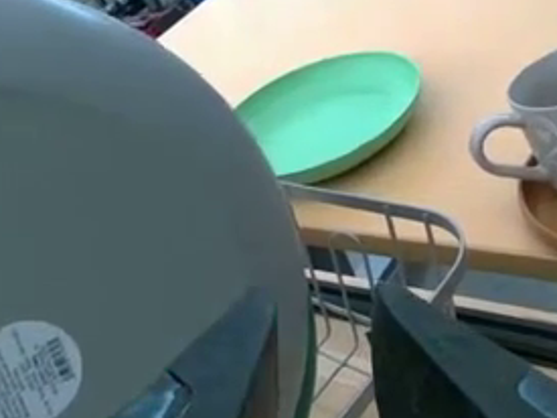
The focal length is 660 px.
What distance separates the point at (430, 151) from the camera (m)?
0.671 meters or so.
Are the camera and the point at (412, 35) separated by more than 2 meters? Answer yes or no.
no
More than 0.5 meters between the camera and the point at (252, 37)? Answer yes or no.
yes
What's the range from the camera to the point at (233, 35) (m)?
The point at (233, 35) sits about 1.222 meters away.
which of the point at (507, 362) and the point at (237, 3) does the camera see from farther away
The farther one is the point at (237, 3).
